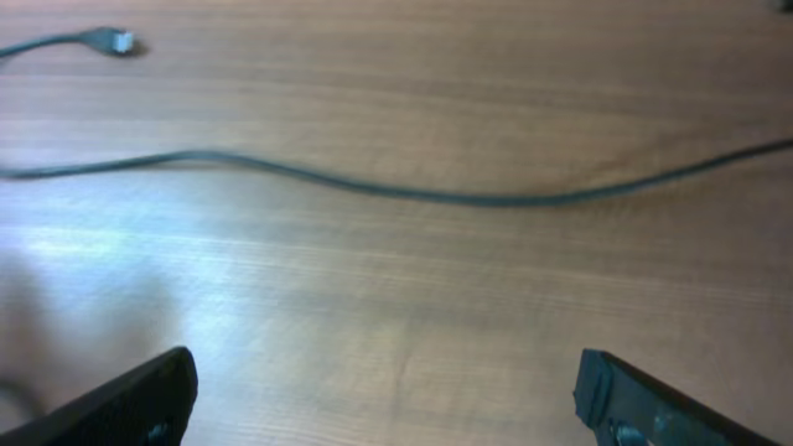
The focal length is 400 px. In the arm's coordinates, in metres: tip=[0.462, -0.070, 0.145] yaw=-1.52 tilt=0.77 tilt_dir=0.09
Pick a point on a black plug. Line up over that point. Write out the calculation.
Black plug: pixel (112, 41)
Spot straight below the gripper: (403, 365)
Gap right in the image ≈ -0.245 m
Gap up in the image ≈ 0.254 m
Image right, in the arm's axes = (cos(yaw), sin(yaw)) = (cos(-1.52), sin(-1.52)) = (0.051, -0.999)
Image up, in the arm's axes = (-sin(yaw), cos(yaw)) = (0.999, 0.051)
Move = gap right × image right + gap up × image up = -0.245 × (0.051, -0.999) + 0.254 × (0.999, 0.051) = (0.241, 0.258) m
New position = tip + move = (0.462, -0.070) + (0.241, 0.258) = (0.703, 0.188) m
Length of the move = √(0.241² + 0.258²) = 0.353 m
Lined up already (within 0.02 m)? 0.353 ≥ 0.02, so no
